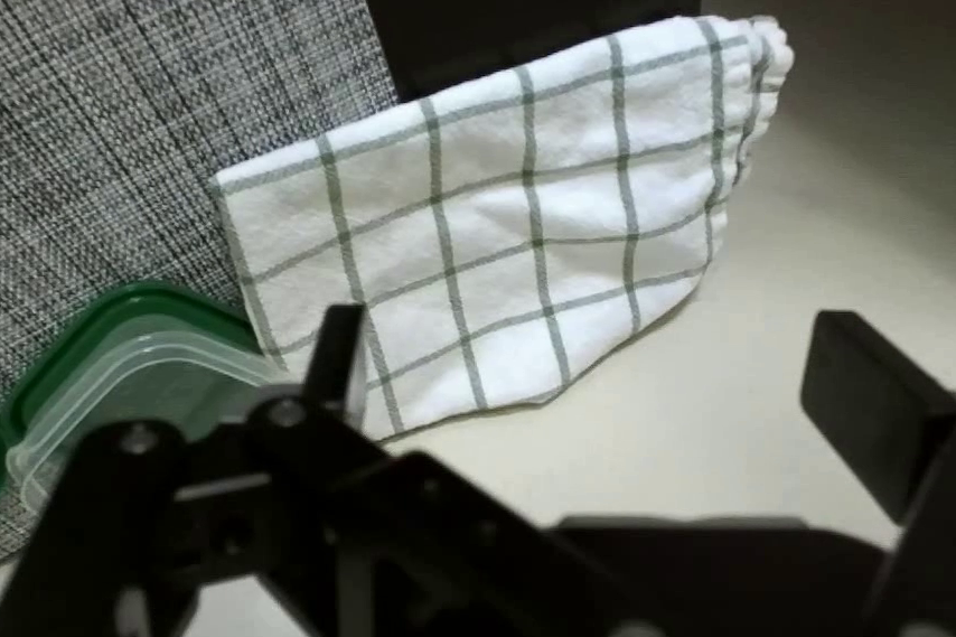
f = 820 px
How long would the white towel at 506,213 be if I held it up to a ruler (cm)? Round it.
22
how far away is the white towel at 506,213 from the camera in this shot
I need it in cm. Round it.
33
